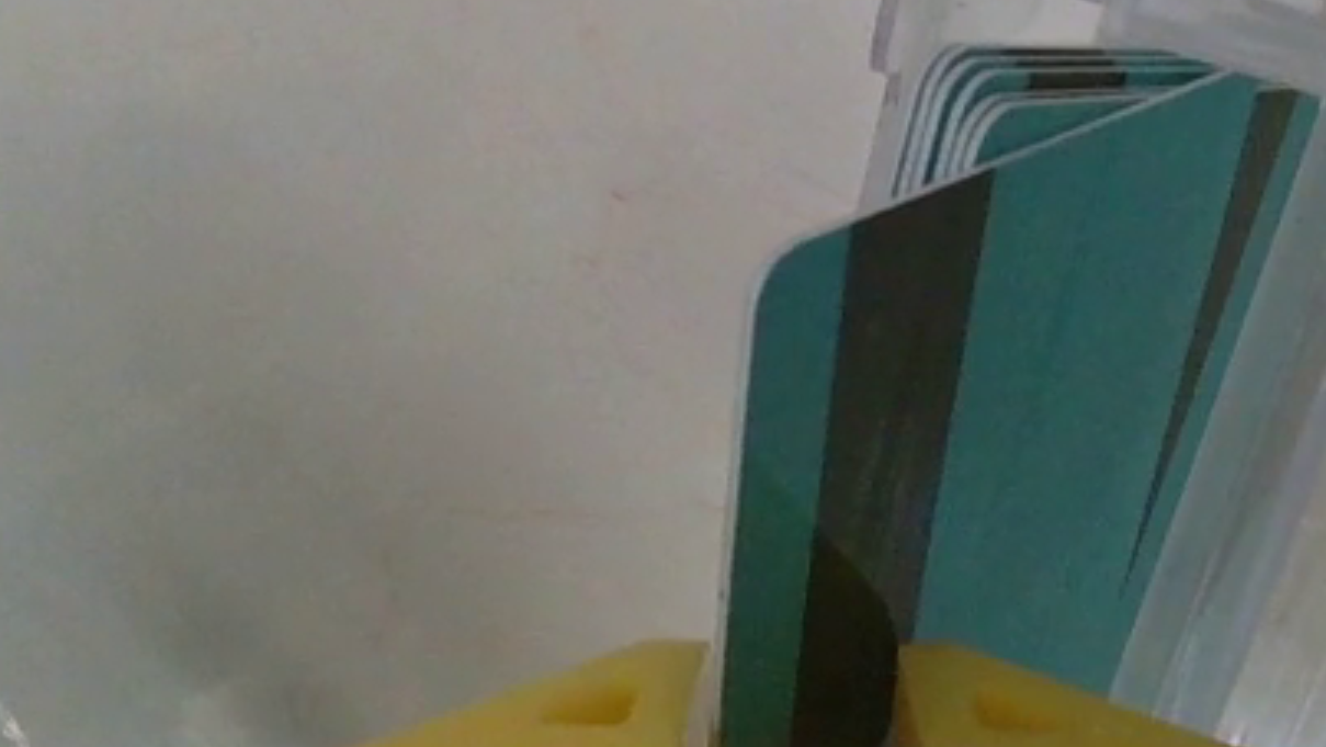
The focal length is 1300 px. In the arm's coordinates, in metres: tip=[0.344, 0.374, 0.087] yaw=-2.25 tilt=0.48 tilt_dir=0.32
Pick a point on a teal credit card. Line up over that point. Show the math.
Teal credit card: at (985, 366)
Where the gripper would land: (805, 699)
Offset right in the image: about 0.011 m
Offset up in the image: about 0.026 m
Image right, in the arm's axes = (cos(yaw), sin(yaw)) = (cos(-2.25), sin(-2.25)) = (-0.628, -0.778)
Image up, in the arm's axes = (-sin(yaw), cos(yaw)) = (0.778, -0.628)
Move = offset right * image right + offset up * image up = 0.011 * (-0.628, -0.778) + 0.026 * (0.778, -0.628) = (0.013, -0.025) m
New position = tip + move = (0.344, 0.374) + (0.013, -0.025) = (0.357, 0.349) m
Distance to move = sqrt(0.013^2 + (-0.025)^2) = 0.028 m
Lined up before the move (within 0.02 m)? 0.028 >= 0.02, so no
